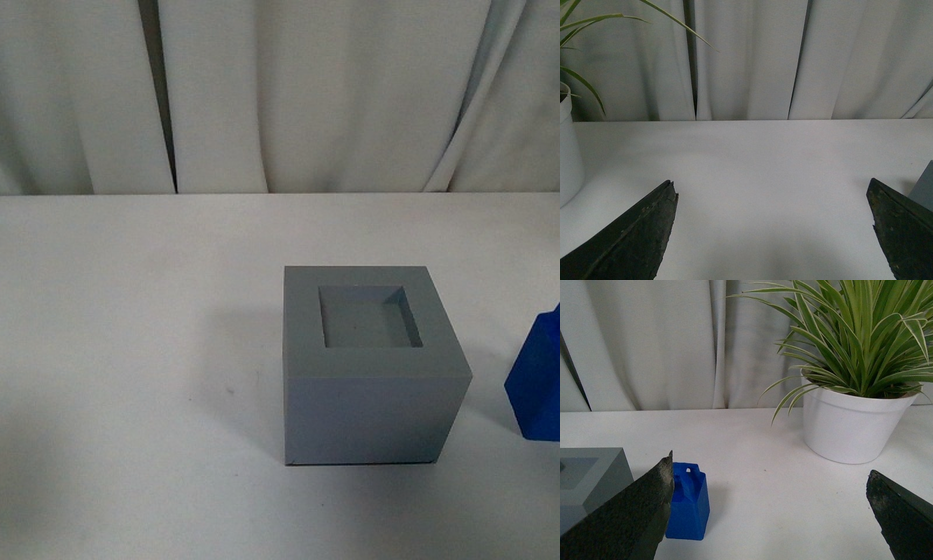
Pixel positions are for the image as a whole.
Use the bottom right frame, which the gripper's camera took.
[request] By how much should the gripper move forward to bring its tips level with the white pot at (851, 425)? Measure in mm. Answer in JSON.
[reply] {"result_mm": 227}
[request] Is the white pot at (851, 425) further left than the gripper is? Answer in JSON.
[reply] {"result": false}
